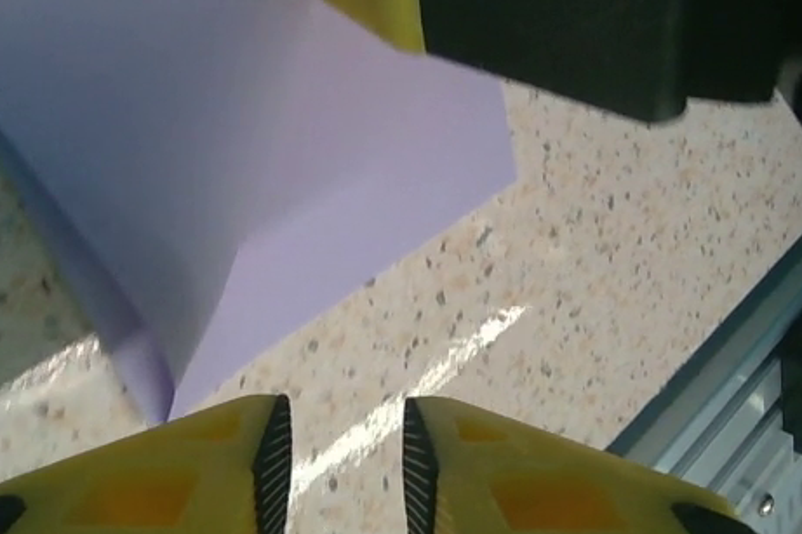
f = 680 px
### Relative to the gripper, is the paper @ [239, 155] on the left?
Yep.

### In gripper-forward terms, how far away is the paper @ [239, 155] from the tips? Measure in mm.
About 40 mm.

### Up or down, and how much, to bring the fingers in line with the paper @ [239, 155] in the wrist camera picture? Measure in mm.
Up 23 mm.

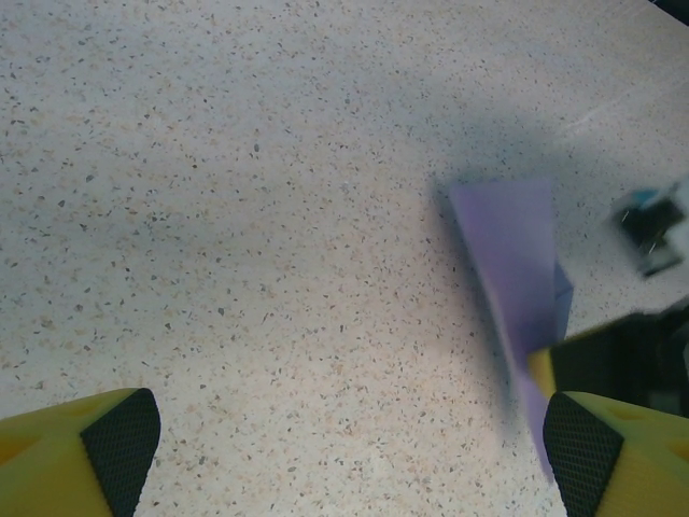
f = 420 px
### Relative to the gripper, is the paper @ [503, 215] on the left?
Nope.

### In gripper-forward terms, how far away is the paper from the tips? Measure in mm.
About 251 mm.

